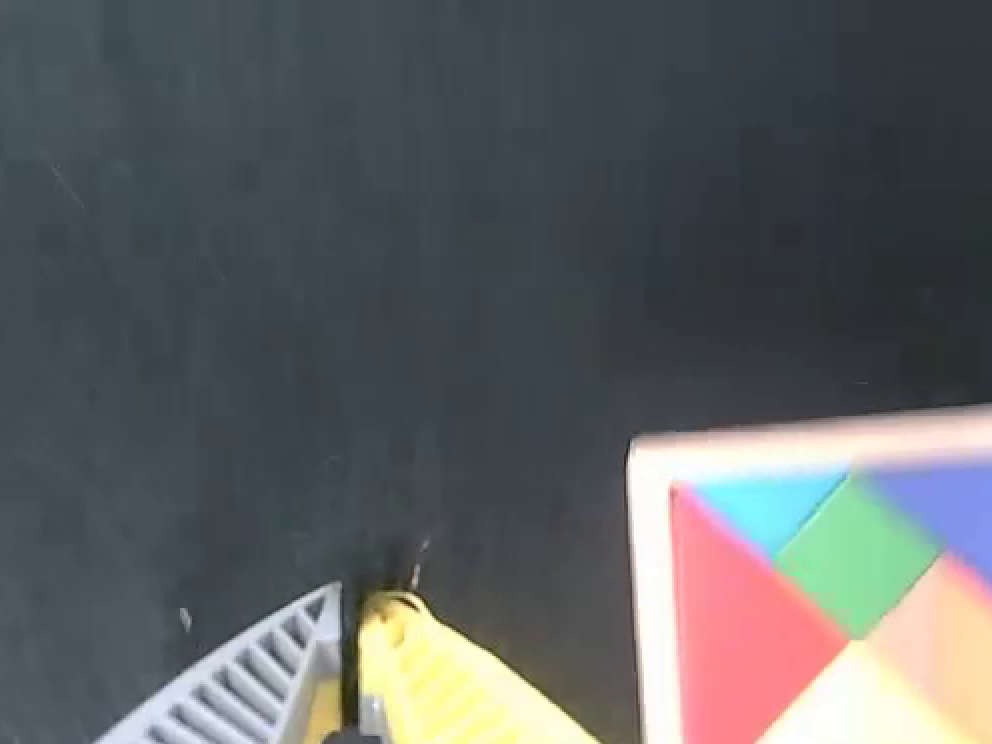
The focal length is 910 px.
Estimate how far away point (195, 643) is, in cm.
28.0
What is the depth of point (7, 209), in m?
0.275
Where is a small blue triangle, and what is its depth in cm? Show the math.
Position in the image: (765, 509)
Edge pixels: (768, 474), (774, 552)
Span in pixels = √((774 - 768)² + (552 - 474)²) = 78 px
True span ≈ 2.3 cm
Distance from the camera = focal length · true span / span in pixels = 910 · 2.3 / 78 = 26.8 cm
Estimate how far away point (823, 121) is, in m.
0.260
